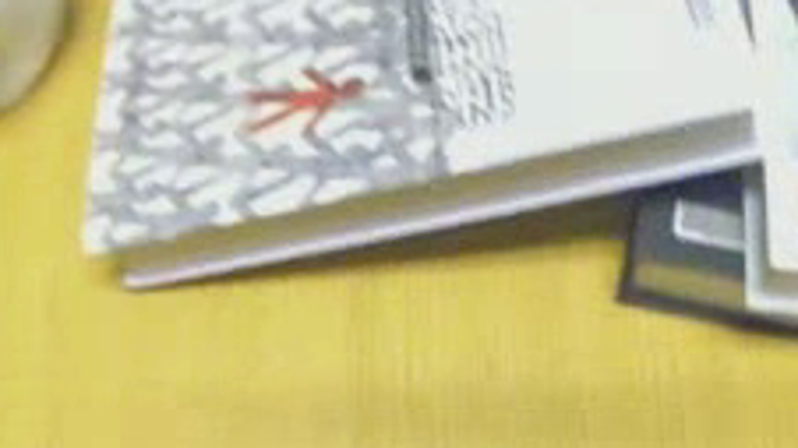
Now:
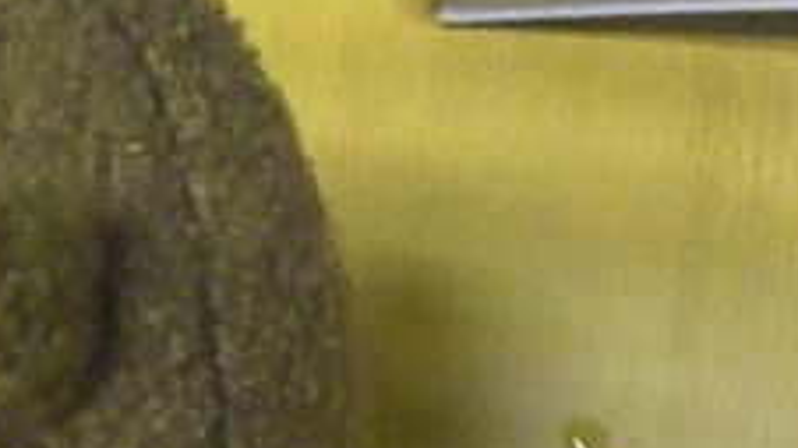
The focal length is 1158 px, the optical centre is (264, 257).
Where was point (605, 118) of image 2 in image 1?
[271, 347]
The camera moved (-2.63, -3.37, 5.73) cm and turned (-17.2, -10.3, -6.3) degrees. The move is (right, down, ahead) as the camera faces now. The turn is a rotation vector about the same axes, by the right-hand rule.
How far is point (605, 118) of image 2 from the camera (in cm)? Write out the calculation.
In image 1: (271, 347)
Lens distortion: too large to triangulate
Depth by eye ≈ 35.3 cm
